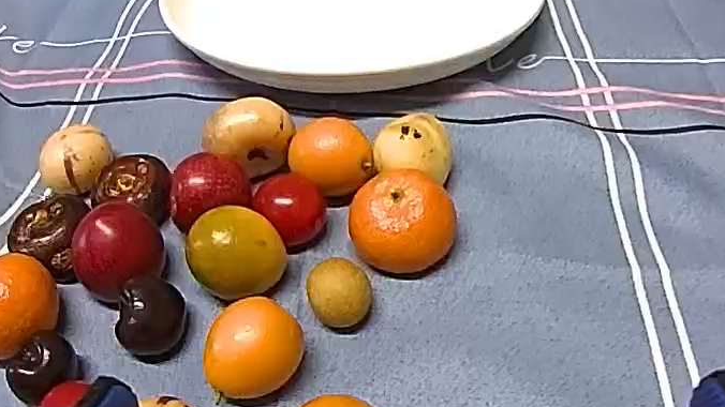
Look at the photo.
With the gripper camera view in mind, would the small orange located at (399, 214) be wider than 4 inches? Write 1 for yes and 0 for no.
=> 0
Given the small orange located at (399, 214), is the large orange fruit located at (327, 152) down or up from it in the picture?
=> up
